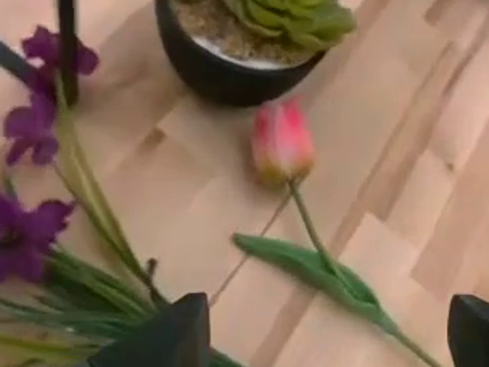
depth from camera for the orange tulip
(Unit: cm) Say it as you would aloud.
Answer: Thirty centimetres.
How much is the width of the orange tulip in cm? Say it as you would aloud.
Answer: Three centimetres.
